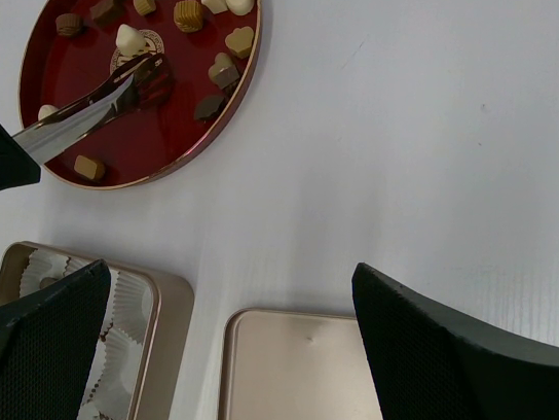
Input: Suppose the red plate at (145, 145) moved straight down the image without any sideways drift. Would it end up in the left half of the frame?
Output: Yes.
Input: Suppose the left side of the image were blacked out. Would the cream round candy at (131, 43) be hidden?
Output: Yes.
Input: If the image were cropped to keep only x >= width / 2, would the tan chocolate at (188, 11) be cut out?
Output: Yes.
